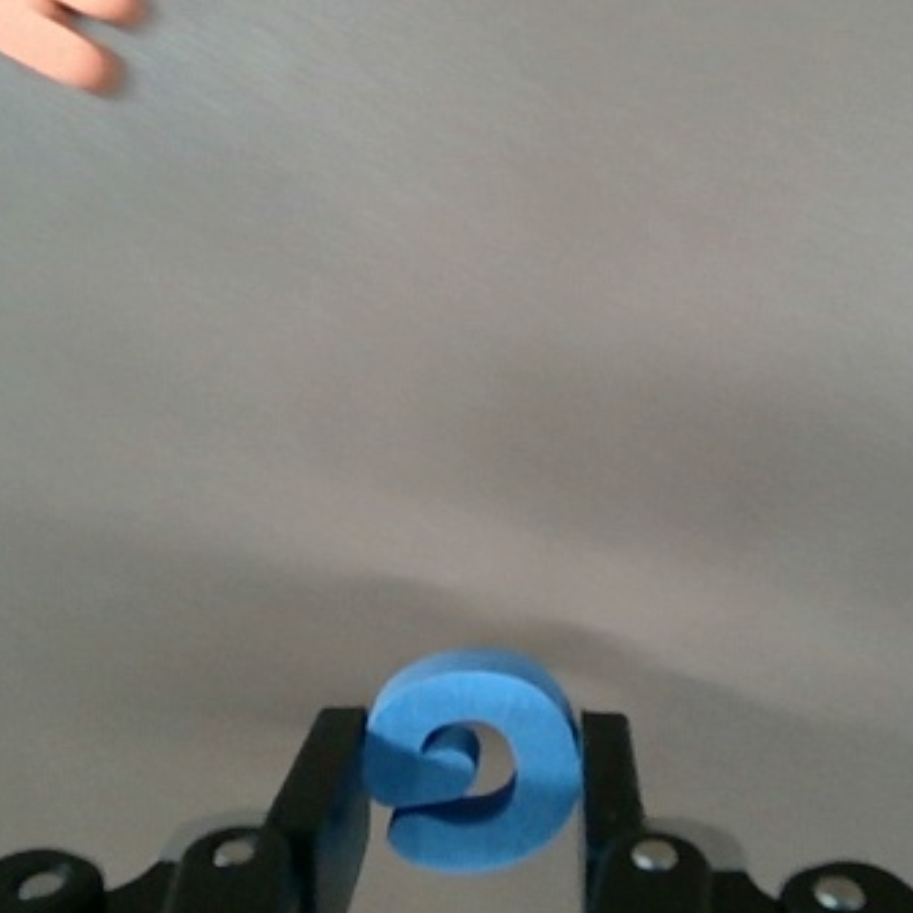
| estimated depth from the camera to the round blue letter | 0.15 m |
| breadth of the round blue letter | 0.03 m |
